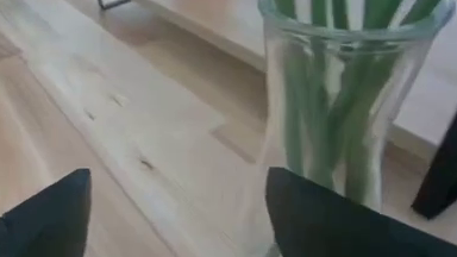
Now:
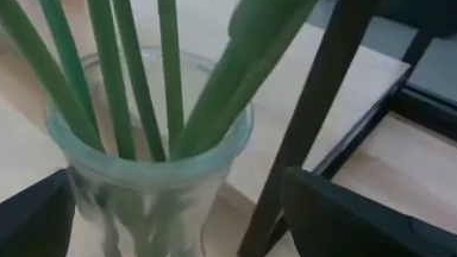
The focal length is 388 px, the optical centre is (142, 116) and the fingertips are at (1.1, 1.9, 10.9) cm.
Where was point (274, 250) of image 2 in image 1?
[454, 206]
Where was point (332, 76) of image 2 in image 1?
out of view
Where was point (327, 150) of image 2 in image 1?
out of view
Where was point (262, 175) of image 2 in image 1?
[442, 123]
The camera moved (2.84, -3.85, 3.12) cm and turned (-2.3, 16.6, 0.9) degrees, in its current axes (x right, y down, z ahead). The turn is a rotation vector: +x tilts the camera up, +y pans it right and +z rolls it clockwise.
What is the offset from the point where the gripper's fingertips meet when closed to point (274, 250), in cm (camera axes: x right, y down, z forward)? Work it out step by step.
In image 1: (454, 206)
Lens distortion: small
Without the rotation = (454, 206) rotated by (2.3, -16.6, -0.9) degrees = (300, 174)
Parallax in y = 174 - 250 = -76 px
Pixels from centre = 174 - 116 = 58 px
Depth = (focal length * move down - pixels from centre * move ahead) / parallax = (388 * (-3.85) - 58 * 3.12) / (-76) = (-1493.8 - 180.96) / (-76) = -1674.76 / (-76) = 22.0 cm
Right of the camera = (x - centre x) * depth / focal length = (274 - 142) * 22.0 / 388 = 7.5 cm
Down from the camera = (y - centre y) * depth / focal length = (250 - 116) * 22.0 / 388 = 7.6 cm
From the fingertips = (right, down, depth) - fingertips = (7.5, 7.6, 22.0) - (1.1, 1.9, 10.9) = (6.4, 5.7, 11.1) cm
Between the fingers? no
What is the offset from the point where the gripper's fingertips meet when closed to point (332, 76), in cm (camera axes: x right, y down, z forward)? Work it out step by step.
In image 1: out of view, so can't triangulate
Estimated depth: about 13.0 cm
Right of the camera = (x - centre x) * depth / focal length = (332 - 142) * 13.0 / 388 = 6.4 cm
Down from the camera = (y - centre y) * depth / focal length = (76 - 116) * 13.0 / 388 = -1.3 cm
From the fingertips = (right, down, depth) - fingertips = (6.4, -1.3, 13.0) - (1.1, 1.9, 10.9) = (5.3, -3.2, 2.1) cm
Between the fingers? no
